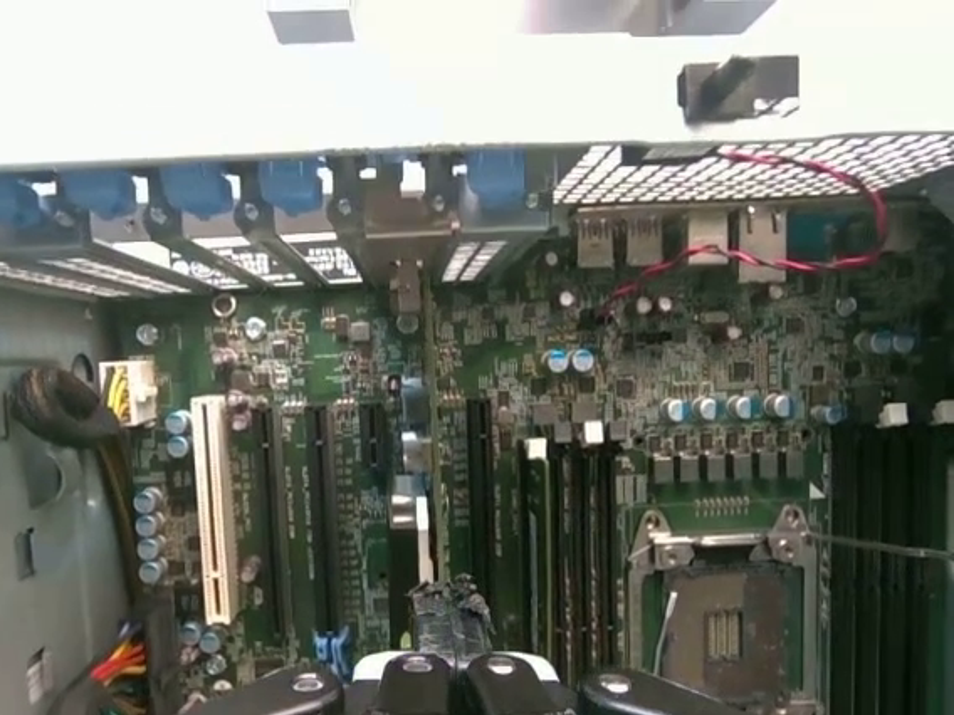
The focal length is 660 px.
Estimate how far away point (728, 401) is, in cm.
25.7
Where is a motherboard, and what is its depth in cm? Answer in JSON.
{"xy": [615, 465], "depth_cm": 25.8}
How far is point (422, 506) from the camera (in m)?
0.195
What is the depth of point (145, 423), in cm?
25.3
